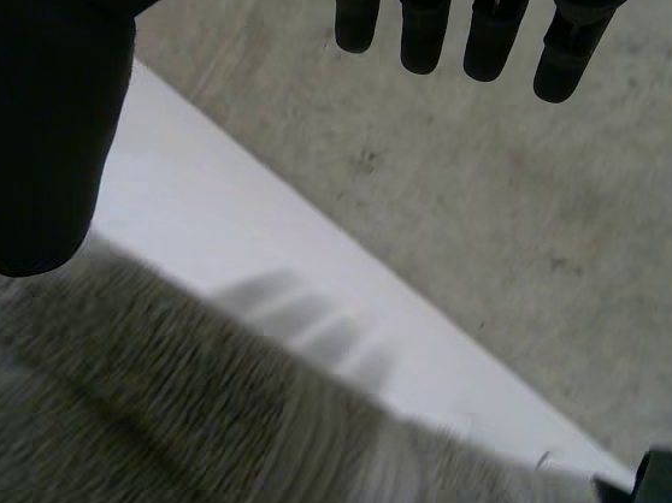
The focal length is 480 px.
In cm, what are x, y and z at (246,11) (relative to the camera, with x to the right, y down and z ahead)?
(-9.7, -25.9, 50.0)

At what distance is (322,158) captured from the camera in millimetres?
492

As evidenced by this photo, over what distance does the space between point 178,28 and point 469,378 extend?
48.0 centimetres

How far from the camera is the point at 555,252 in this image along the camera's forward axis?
0.430 metres

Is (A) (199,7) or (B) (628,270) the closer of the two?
(B) (628,270)

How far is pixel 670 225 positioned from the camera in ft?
1.305

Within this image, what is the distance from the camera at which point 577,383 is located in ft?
1.438

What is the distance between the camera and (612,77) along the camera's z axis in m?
0.398

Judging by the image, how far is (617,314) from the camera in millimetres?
420

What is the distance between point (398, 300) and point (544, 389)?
16.5cm

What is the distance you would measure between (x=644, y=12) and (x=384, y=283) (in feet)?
1.042

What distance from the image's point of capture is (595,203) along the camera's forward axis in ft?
1.359

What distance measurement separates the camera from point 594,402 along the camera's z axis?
1.428 feet

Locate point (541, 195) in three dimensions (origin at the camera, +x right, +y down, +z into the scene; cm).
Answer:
(18.6, -5.1, 42.8)

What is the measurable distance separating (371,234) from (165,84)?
0.284 metres

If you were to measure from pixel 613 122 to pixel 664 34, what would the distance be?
0.078m

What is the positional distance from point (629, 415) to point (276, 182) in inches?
15.63

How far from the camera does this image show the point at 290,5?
1.587ft

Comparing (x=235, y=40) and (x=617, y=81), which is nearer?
(x=617, y=81)

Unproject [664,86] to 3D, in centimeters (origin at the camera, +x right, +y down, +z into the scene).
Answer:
(27.3, -13.8, 38.6)
